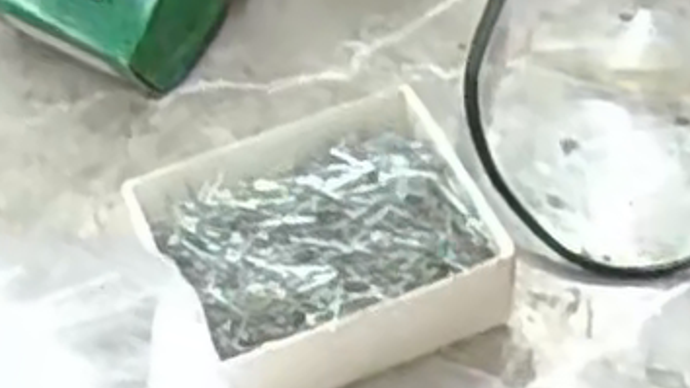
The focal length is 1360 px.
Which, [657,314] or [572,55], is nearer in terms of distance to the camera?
[657,314]

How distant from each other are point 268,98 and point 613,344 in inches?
6.18

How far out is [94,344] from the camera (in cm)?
39.9

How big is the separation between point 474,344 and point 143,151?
0.456 ft

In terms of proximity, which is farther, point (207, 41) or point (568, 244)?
point (207, 41)

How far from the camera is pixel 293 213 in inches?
16.23

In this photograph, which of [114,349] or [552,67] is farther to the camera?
[552,67]

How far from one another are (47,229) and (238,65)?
0.099 m

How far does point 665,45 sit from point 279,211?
0.593 feet

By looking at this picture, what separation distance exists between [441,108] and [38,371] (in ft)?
0.604

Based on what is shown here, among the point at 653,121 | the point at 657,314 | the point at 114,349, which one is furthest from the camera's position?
the point at 653,121

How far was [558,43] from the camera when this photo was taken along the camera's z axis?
0.516 metres

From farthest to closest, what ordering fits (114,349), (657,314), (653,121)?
1. (653,121)
2. (657,314)
3. (114,349)

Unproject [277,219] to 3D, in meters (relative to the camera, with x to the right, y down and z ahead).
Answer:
(-0.020, 0.008, 0.411)

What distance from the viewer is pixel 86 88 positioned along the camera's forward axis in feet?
1.661

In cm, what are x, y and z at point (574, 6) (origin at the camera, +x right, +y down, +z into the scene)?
(8.7, -7.2, 52.5)

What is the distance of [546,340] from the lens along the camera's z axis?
43.6cm

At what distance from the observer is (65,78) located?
508mm

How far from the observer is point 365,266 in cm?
40.6

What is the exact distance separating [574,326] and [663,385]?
0.033 meters

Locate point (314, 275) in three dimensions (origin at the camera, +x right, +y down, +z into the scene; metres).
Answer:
(-0.009, 0.024, 0.404)

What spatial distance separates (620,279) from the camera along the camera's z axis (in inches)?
17.66

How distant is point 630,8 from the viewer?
522 mm
